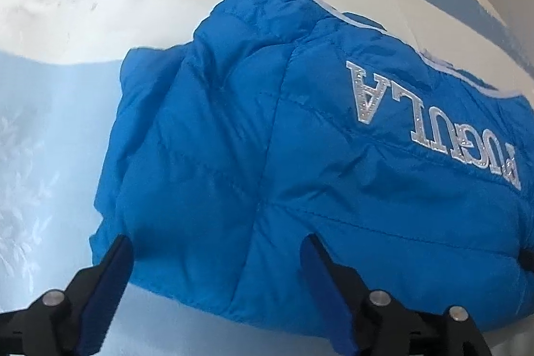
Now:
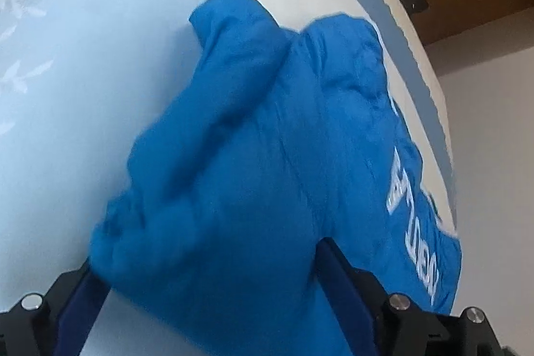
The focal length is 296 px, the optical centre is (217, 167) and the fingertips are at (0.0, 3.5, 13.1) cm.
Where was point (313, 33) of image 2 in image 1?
[196, 37]
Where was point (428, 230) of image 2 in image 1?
[466, 110]
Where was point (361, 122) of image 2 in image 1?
[273, 72]
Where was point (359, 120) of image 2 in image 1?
[271, 70]
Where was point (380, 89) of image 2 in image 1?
[307, 22]
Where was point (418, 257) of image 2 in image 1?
[453, 145]
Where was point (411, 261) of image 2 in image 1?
[438, 155]
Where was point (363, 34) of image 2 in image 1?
out of view
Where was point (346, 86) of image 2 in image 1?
[250, 52]
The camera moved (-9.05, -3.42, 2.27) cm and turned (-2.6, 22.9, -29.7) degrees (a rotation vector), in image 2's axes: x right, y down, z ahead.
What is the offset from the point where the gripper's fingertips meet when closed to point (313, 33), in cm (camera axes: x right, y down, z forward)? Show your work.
Same point in image 1: (196, 37)
Lens distortion: large, but it mostly cancels out here
With the camera's turn undone = (196, 37) rotated by (2.6, -22.9, 29.7) degrees = (152, -12)
Disparity in x = 152 − 313 = -161 px
Pixels from centre = 152 − 217 = -65 px
Depth = (focal length × move right − pixels from centre × move ahead) / disparity = (296 × (-9.05) − (-65) × 2.27) / (-161) = (-2678.8 − (-147.55)) / (-161) = -2531.25 / (-161) = 15.7 cm
Right of the camera ≈ 5.7 cm
Down from the camera ≈ -8.0 cm
From the fingertips = (right, down, depth) − fingertips = (5.7, -8.0, 15.7) − (0.0, 3.5, 13.1) = (5.7, -11.5, 2.6) cm
If I closed now, would that point be between the fingertips? no
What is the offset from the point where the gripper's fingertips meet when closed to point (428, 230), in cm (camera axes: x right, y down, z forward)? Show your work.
Same point in image 1: (466, 110)
Lens distortion: large, but it mostly cancels out here
With the camera's turn undone = (466, 110) rotated by (2.6, -22.9, 29.7) degrees = (312, 188)
Disparity in x = 312 − 428 = -116 px
Pixels from centre = 312 − 217 = 95 px
Depth = (focal length × move right − pixels from centre × move ahead) / disparity = (296 × (-9.05) − 95 × 2.27) / (-116) = (-2678.8 − 215.65) / (-116) = -2894.45 / (-116) = 25.0 cm
Right of the camera ≈ 22.3 cm
Down from the camera ≈ 6.7 cm
From the fingertips = (right, down, depth) − fingertips = (22.3, 6.7, 25.0) − (0.0, 3.5, 13.1) = (22.3, 3.2, 11.9) cm
If I closed now, would that point be between the fingertips? no
